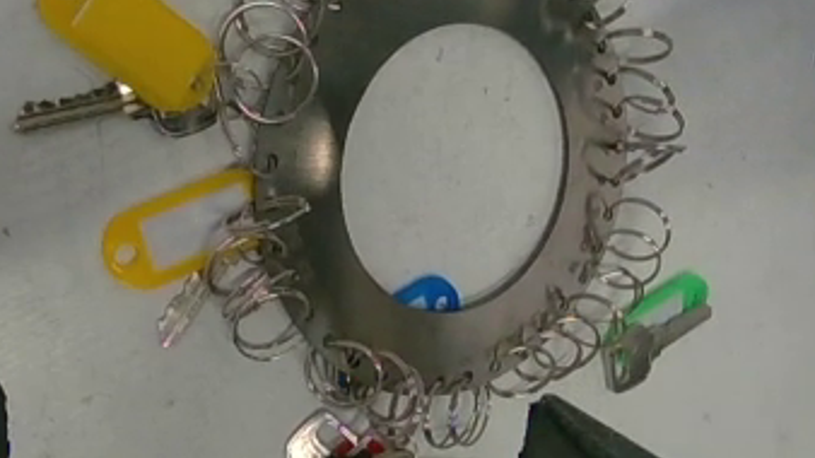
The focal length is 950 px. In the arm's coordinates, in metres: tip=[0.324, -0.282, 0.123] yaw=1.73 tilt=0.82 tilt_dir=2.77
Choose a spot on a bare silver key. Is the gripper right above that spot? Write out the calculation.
Bare silver key: at (309, 447)
Spot straight below the gripper: (76, 289)
Gap right in the picture ~ 0.069 m
Gap up in the picture ~ -0.055 m
Picture right, in the arm's axes = (cos(yaw), sin(yaw)) = (cos(1.73), sin(1.73)) = (-0.159, 0.987)
Picture up, in the arm's axes = (-sin(yaw), cos(yaw)) = (-0.987, -0.159)
Move = gap right * picture right + gap up * picture up = 0.069 * (-0.159, 0.987) + (-0.055) * (-0.987, -0.159) = (0.043, 0.077) m
New position = tip + move = (0.324, -0.282) + (0.043, 0.077) = (0.367, -0.205) m
Length of the move = sqrt(0.043**2 + 0.077**2) = 0.088 m
Lined up (within 0.02 m)? 0.088 >= 0.02, so no
